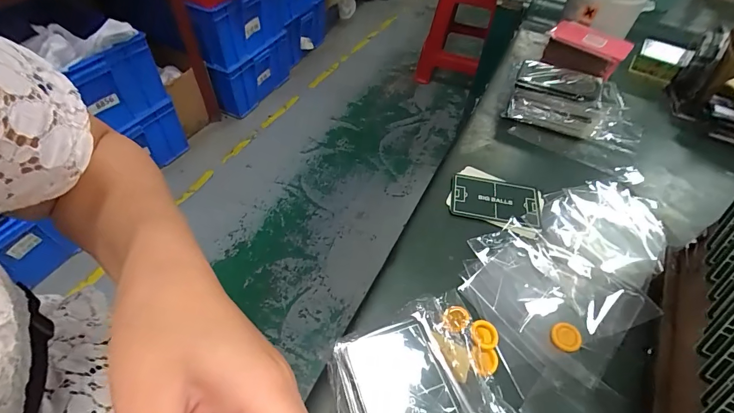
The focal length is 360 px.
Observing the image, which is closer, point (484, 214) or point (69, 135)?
point (69, 135)

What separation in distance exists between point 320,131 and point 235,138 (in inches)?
14.35

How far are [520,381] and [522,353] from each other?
19 millimetres

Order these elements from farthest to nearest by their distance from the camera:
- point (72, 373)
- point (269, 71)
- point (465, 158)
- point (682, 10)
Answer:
point (269, 71) > point (682, 10) > point (465, 158) > point (72, 373)

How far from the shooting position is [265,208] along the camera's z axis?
129.7 centimetres

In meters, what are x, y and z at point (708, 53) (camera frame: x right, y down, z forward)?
(0.437, -0.196, 0.464)

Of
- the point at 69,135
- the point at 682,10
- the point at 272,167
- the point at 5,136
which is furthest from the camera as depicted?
the point at 272,167

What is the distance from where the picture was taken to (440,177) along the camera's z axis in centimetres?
37.9

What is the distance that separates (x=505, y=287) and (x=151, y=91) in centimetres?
126.0

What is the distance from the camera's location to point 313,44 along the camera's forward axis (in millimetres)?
1965

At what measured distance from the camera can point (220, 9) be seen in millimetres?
1200

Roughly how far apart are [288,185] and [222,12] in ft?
2.007

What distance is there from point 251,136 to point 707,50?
1.442 m

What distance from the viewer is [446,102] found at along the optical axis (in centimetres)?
177.5

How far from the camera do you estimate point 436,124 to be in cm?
162.5

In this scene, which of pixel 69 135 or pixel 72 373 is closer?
pixel 69 135

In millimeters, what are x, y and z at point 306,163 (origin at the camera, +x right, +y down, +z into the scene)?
(-243, -172, 1457)

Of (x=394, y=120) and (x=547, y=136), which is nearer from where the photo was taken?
(x=547, y=136)

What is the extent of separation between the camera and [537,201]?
13.85 inches

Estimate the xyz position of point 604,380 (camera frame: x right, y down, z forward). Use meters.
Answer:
(0.165, 0.121, 0.252)

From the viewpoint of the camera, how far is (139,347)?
13.7 centimetres

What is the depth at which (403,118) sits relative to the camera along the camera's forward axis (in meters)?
1.693

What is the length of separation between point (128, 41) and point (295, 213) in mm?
696
